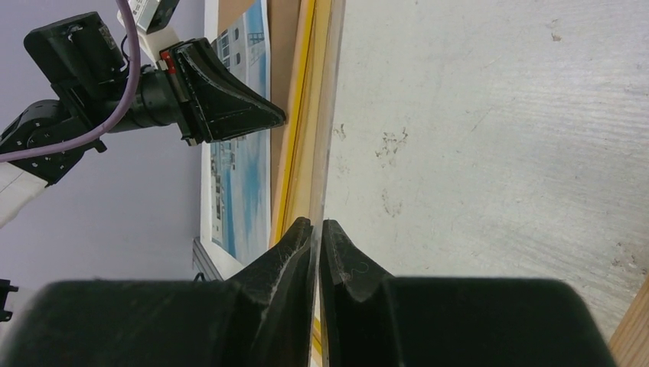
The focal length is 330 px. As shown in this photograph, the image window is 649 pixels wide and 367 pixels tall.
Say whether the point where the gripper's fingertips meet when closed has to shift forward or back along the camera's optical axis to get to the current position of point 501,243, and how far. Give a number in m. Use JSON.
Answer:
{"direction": "forward", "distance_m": 0.047}

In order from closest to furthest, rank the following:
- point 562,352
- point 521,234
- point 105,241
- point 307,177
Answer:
1. point 562,352
2. point 521,234
3. point 307,177
4. point 105,241

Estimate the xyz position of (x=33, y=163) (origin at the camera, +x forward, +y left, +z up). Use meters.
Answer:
(0.335, 0.295, 0.020)

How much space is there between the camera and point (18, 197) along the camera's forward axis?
1.118 feet

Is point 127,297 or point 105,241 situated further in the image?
point 105,241

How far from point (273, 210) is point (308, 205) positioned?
0.059m

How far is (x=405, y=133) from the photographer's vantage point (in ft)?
0.835

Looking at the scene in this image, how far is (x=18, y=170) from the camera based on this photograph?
13.05 inches

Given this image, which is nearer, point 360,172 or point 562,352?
point 562,352

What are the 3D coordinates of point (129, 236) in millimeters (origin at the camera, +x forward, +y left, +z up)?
(764, 446, -124)

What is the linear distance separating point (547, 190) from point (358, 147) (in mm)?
158

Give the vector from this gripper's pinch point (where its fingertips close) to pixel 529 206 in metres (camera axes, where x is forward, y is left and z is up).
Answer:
(0.033, -0.118, 0.005)

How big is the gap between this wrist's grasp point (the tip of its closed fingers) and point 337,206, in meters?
0.183

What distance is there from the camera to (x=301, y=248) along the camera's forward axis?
0.107 m

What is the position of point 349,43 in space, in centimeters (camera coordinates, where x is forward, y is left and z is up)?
(30.4, -2.5, 12.8)

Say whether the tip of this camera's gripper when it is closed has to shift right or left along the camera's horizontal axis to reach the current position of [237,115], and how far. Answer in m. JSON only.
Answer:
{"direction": "left", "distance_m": 0.086}

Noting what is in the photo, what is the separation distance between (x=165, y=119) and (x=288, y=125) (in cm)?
13.2

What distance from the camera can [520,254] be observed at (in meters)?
0.188

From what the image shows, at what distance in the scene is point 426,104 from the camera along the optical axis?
0.237 m

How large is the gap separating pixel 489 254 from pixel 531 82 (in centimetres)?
10.3

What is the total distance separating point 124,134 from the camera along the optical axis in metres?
0.701

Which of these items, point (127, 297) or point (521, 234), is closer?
point (127, 297)

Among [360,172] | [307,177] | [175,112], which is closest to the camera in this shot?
[360,172]

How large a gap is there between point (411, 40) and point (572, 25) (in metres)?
0.105

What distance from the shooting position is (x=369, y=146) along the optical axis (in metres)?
0.290

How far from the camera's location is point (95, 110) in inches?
13.61

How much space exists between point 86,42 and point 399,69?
0.974 ft
